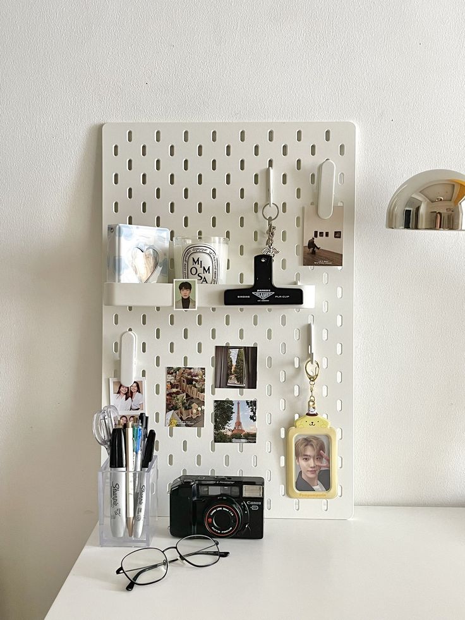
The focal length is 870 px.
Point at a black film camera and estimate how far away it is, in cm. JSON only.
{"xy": [217, 506], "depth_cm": 114.0}
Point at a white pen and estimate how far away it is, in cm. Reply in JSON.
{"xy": [129, 479], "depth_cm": 112.4}
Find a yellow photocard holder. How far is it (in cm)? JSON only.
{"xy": [311, 453], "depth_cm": 122.5}
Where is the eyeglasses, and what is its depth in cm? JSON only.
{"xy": [159, 563], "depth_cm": 107.8}
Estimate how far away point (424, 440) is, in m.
1.265
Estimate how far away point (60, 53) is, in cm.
124.8
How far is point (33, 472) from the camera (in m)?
1.277
